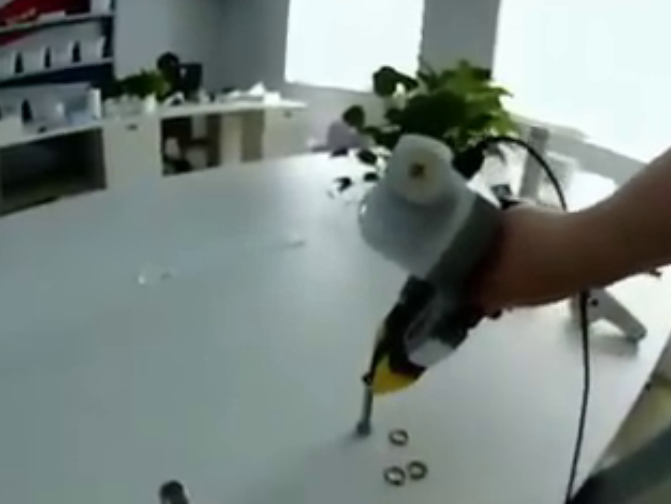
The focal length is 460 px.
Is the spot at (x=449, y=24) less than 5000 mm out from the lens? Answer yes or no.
Yes
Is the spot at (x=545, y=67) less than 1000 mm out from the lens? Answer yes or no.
No
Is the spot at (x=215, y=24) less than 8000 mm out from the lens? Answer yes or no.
Yes
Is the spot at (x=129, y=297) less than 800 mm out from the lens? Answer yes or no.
Yes
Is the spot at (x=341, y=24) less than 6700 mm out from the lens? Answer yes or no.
Yes
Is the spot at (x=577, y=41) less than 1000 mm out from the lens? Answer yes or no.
No
